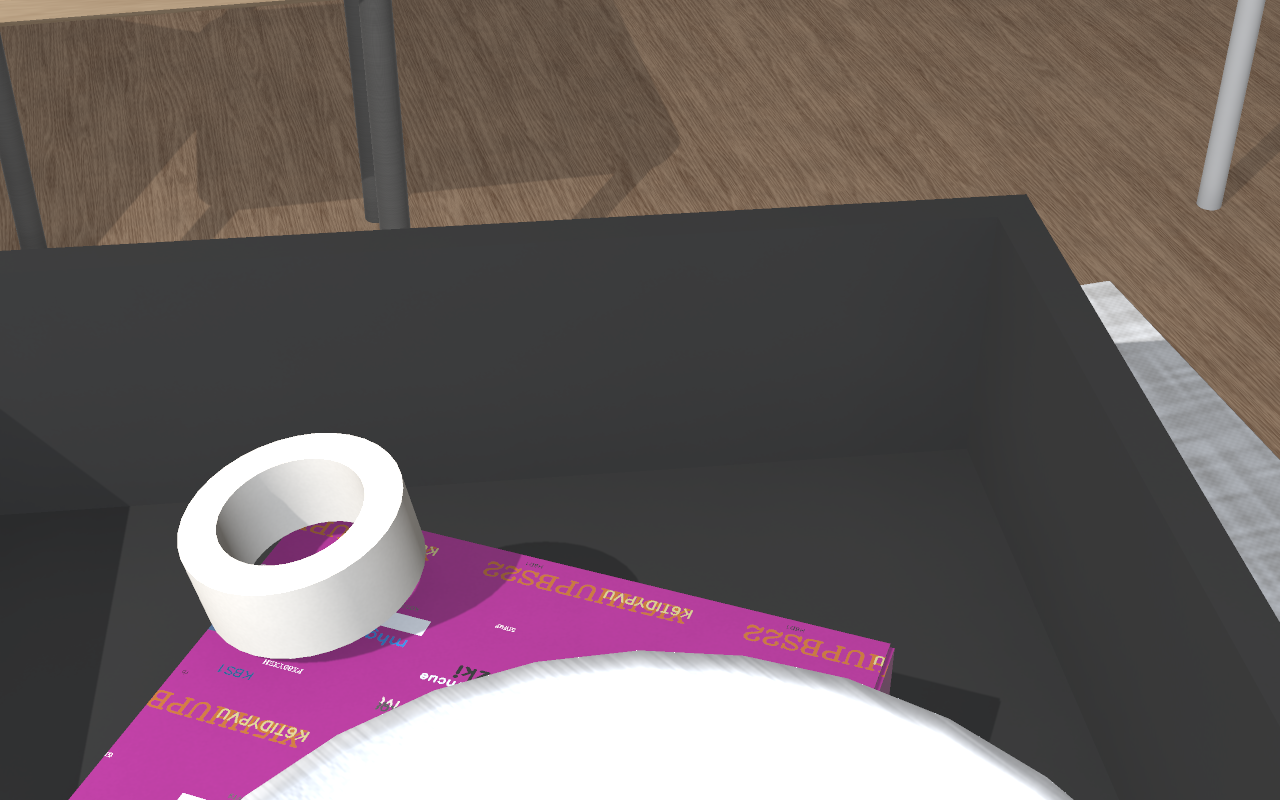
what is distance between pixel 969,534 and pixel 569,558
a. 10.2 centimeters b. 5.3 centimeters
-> a
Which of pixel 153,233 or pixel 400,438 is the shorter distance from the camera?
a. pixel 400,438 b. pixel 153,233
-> a
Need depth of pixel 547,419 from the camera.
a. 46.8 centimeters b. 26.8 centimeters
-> a
